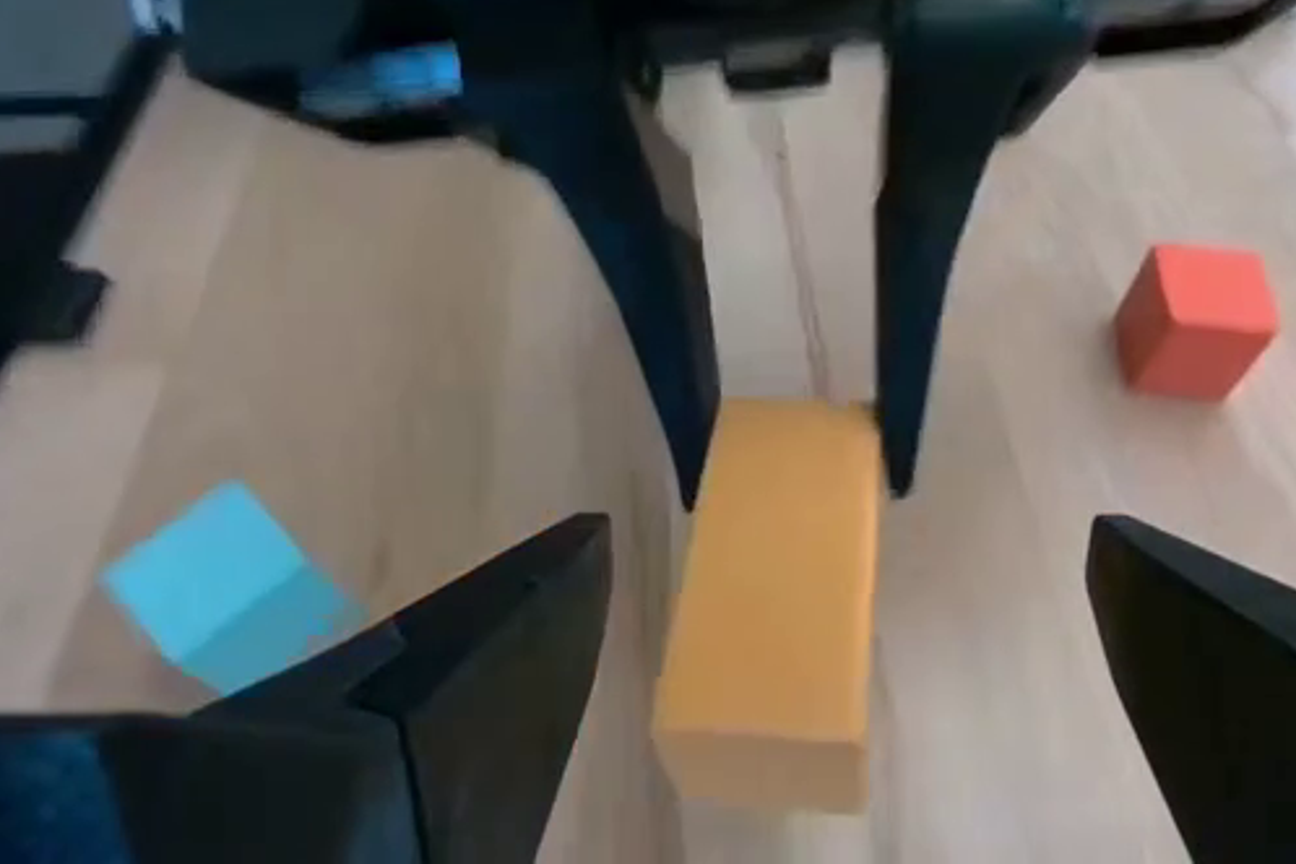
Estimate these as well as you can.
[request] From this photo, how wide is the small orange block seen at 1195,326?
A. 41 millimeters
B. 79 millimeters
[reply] A
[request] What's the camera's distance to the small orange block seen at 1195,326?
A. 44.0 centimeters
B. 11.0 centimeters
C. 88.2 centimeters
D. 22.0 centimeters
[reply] D
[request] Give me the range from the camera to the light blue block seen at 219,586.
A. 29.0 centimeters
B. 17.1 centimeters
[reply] B
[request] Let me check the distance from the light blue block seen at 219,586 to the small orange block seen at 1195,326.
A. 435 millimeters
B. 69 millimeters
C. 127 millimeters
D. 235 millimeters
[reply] D
